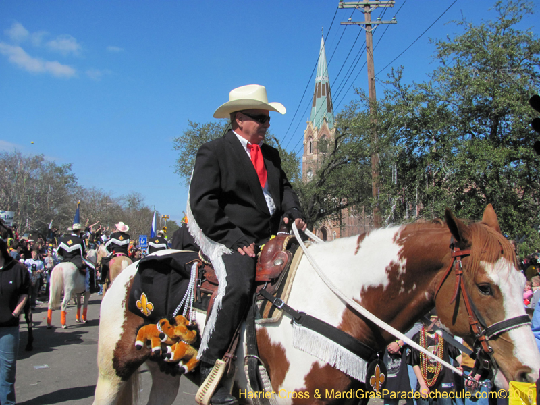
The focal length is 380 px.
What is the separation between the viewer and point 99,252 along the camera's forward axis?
49.6 ft

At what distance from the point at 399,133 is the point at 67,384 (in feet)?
42.7

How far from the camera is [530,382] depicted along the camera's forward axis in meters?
1.87

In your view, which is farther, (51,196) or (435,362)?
(51,196)

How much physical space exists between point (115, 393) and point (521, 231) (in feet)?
43.1

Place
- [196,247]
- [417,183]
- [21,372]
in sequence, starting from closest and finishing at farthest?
[196,247] < [21,372] < [417,183]

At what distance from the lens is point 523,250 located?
11.5 metres

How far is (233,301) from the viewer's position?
2486mm

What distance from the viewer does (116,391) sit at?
10.7 ft

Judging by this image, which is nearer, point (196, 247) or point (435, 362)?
point (196, 247)

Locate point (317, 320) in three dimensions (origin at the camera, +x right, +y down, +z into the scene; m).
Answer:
(0.29, 0.72, 2.30)

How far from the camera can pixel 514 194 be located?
494 inches

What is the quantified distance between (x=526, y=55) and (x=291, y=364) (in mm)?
15393

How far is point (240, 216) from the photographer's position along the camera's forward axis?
115 inches

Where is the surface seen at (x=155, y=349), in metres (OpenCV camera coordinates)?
(-0.87, 1.12, 2.88)

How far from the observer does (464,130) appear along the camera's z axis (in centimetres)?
1350

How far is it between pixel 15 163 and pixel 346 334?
163 ft

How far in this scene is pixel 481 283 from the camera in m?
2.01

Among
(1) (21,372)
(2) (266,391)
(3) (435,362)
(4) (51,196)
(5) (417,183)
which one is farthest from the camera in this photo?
(4) (51,196)

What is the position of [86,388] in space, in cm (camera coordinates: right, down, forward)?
(-278, 281, 571)

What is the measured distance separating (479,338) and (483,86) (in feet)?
42.5

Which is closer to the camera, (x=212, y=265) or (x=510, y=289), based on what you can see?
(x=510, y=289)

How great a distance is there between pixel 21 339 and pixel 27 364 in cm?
215
